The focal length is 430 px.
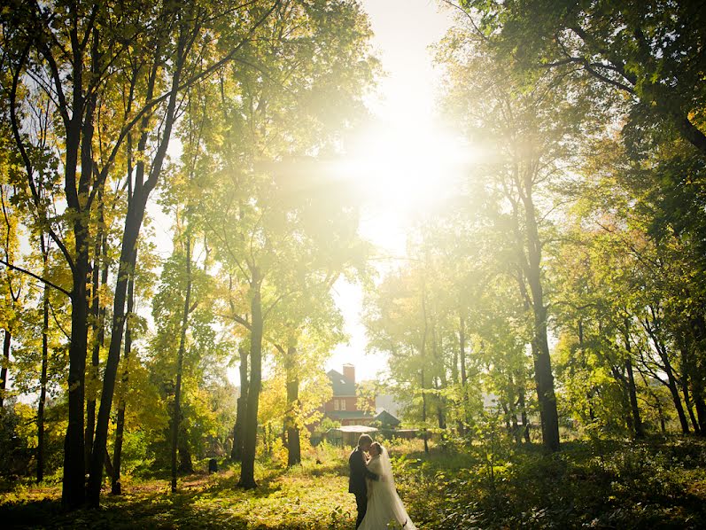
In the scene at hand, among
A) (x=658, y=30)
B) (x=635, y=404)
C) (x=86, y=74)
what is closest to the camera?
(x=658, y=30)

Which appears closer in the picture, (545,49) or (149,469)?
(545,49)

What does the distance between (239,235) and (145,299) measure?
447cm

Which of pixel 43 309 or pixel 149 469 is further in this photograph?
pixel 149 469

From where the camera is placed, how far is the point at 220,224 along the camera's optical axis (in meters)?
15.2

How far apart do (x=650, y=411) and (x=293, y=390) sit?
1106 inches

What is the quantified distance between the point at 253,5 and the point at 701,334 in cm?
1926

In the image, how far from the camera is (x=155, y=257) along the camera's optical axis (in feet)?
51.1

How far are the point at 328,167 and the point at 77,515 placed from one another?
37.4 feet

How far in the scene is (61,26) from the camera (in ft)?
28.6

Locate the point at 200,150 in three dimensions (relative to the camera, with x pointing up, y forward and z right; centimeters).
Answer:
(390, 1451, -518)

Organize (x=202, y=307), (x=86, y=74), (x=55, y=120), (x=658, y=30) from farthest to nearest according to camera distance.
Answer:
(x=202, y=307) > (x=55, y=120) > (x=86, y=74) > (x=658, y=30)

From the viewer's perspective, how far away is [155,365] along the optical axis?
14.0m

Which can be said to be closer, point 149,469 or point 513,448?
point 513,448

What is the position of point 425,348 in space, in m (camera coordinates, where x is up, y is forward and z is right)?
(-5.91, 30.01, 5.13)

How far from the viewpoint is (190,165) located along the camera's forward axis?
13.2 m

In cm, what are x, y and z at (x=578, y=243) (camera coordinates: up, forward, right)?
(76, 1486, 792)

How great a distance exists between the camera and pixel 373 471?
836 cm

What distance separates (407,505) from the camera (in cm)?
1014

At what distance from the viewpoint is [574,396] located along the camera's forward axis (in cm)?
1058

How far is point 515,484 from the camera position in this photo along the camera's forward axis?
9583 mm

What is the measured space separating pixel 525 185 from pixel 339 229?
733cm

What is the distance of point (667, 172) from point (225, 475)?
2167cm
